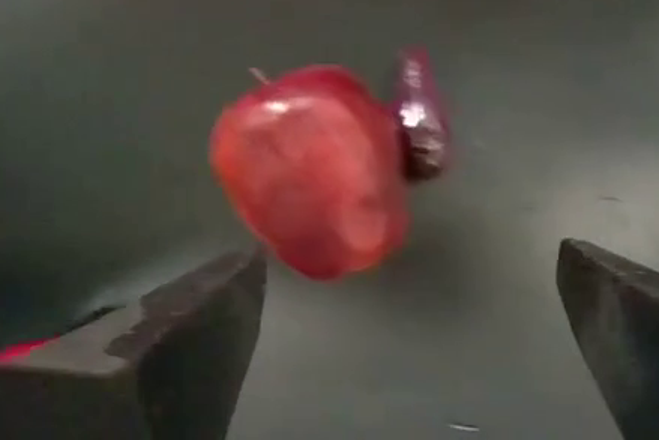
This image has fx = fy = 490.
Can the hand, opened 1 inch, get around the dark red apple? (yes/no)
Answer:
no
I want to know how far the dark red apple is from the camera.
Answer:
6.1 inches
